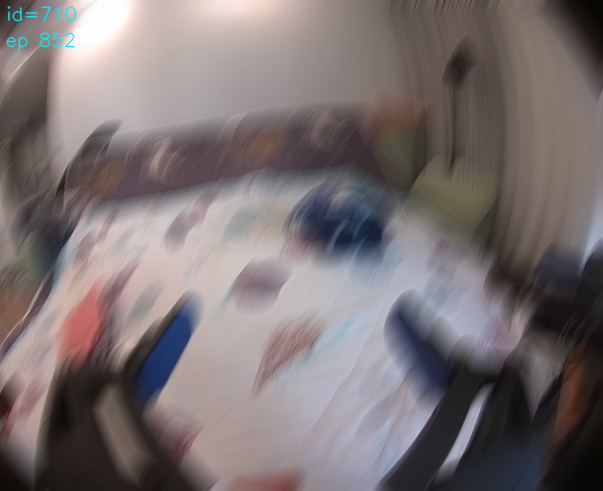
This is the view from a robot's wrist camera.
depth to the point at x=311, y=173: 1.13 m.
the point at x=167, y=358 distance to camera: 0.07 m.
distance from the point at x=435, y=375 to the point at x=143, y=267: 0.76 m.
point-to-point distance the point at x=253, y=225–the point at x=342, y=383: 0.72 m.
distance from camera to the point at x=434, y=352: 0.07 m.
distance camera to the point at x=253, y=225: 0.90 m.
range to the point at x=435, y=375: 0.06 m.
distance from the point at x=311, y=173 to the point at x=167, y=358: 1.13 m.
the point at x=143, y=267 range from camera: 0.62 m.
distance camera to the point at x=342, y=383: 0.26 m.
